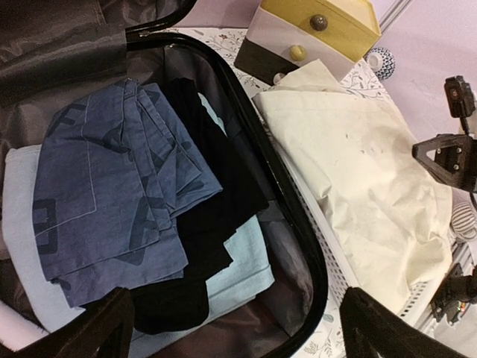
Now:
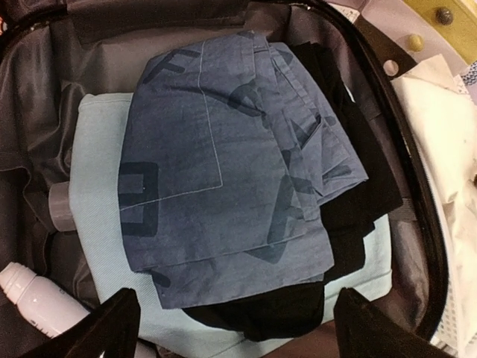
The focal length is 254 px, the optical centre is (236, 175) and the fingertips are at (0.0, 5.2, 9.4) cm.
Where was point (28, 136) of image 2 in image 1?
out of view
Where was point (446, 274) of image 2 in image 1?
[324, 264]
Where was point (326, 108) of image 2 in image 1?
[183, 135]
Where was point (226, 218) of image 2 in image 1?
[99, 233]
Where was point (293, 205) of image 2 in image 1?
[148, 219]
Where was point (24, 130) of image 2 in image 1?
out of view
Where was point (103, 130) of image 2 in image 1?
[22, 177]
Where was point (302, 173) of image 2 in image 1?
[156, 193]
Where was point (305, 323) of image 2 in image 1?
[193, 318]
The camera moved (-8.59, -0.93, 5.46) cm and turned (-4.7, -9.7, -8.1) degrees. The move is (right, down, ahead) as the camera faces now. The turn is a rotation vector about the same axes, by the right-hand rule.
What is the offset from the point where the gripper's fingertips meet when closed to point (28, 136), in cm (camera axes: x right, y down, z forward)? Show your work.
Match in image 1: out of view, so can't triangulate
Depth ≈ 20.8 cm
Right of the camera ≈ -22.3 cm
Down from the camera ≈ -4.2 cm
From the fingertips = (right, down, depth) − fingertips = (-22.3, -4.2, 20.8) − (0.0, 5.2, 9.4) = (-22.3, -9.4, 11.4) cm
Between the fingers? no
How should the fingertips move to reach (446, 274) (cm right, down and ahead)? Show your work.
Match in image 1: (324, 264)
Lens distortion: too large to triangulate
Depth ≈ 17.4 cm
Right of the camera ≈ 20.4 cm
Down from the camera ≈ 9.5 cm
From the fingertips = (right, down, depth) − fingertips = (20.4, 9.5, 17.4) − (0.0, 5.2, 9.4) = (20.4, 4.3, 8.0) cm
Between the fingers? no
